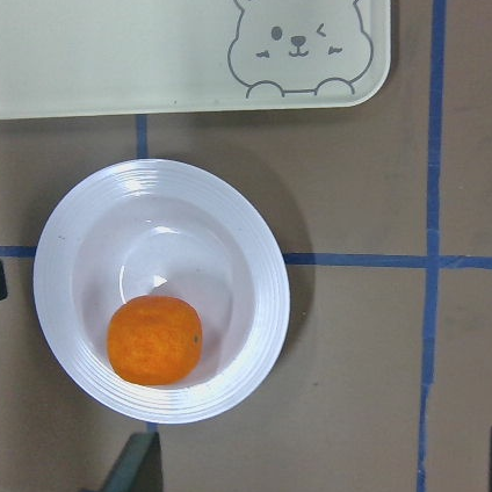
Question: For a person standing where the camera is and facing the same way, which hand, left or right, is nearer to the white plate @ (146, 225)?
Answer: left

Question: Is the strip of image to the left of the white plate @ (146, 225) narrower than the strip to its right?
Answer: yes

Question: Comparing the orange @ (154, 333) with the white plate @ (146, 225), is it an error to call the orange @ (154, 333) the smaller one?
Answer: no

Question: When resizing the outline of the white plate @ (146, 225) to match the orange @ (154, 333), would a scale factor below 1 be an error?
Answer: no

